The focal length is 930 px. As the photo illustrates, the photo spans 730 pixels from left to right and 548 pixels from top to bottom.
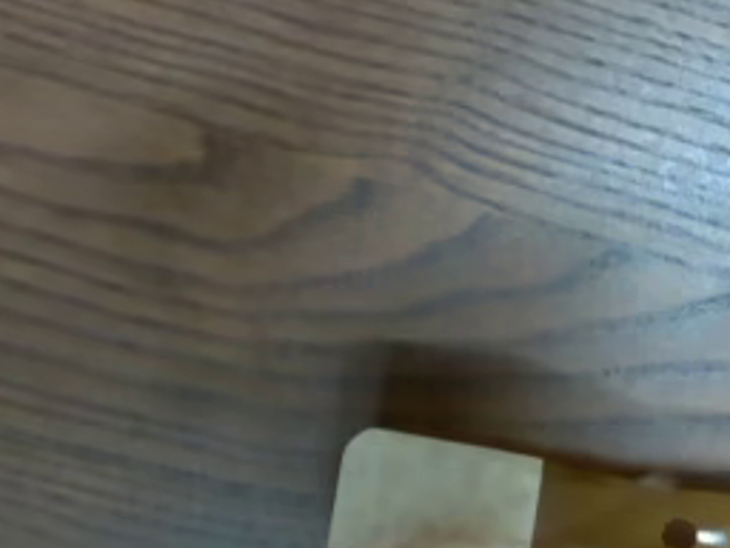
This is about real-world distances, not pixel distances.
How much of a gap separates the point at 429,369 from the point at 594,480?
48 millimetres

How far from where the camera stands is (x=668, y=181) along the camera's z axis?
0.693 feet

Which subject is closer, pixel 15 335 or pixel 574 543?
pixel 574 543

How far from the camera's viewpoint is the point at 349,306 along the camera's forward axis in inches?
8.83

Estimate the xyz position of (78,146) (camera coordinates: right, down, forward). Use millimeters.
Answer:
(-65, -29, 227)

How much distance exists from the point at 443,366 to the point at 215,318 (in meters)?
0.055

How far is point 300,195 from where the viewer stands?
0.729 ft

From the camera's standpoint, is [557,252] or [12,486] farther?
[12,486]

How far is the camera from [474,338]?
8.73 inches

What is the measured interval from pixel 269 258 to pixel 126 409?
51 millimetres

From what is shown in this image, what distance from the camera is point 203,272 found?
227mm

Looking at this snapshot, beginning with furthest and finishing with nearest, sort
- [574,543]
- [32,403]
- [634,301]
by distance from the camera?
[32,403], [634,301], [574,543]

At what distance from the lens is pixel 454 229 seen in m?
0.219

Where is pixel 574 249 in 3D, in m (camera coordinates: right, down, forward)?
(0.050, -0.006, 0.216)

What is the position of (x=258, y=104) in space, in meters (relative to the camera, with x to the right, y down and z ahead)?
(-0.024, -0.039, 0.221)

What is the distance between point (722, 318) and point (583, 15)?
7.9cm

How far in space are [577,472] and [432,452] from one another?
0.033 meters

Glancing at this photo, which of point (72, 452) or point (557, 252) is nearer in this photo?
point (557, 252)

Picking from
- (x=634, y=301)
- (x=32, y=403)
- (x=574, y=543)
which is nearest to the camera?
(x=574, y=543)

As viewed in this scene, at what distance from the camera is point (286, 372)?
0.228 metres

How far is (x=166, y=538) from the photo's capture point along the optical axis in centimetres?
23.7

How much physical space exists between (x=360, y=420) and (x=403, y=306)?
0.030 m

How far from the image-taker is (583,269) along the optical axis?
0.217m
